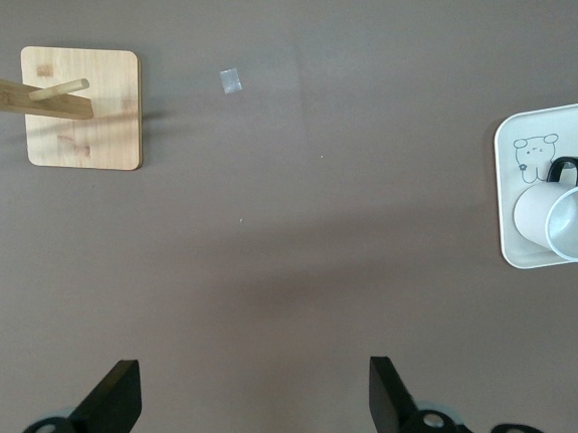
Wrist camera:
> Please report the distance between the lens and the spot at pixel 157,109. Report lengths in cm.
54cm
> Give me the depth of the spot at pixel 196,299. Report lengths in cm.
58cm
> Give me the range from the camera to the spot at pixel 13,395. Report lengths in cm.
62cm
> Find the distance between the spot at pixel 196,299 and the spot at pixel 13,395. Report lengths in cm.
35cm
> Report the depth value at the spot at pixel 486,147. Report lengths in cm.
54cm
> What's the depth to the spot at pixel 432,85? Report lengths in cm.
53cm
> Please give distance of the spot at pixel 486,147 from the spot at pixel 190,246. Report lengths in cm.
44cm
